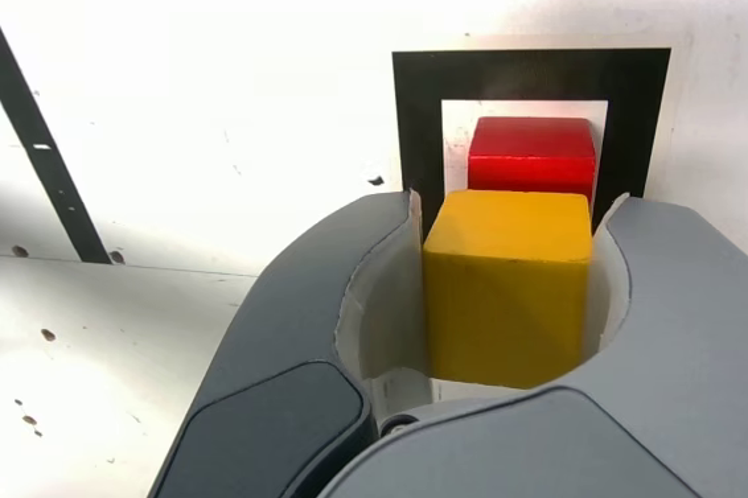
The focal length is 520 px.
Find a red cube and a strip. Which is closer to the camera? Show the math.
Red cube: at (531, 153), depth ~ 16.4 cm
Strip: at (46, 159), depth ~ 25.2 cm
Depths: 16.4 < 25.2
Closer: red cube
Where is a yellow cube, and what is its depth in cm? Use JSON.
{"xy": [508, 284], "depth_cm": 11.7}
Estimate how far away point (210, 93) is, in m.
0.215
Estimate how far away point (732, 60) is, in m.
0.171
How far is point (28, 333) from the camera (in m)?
0.334
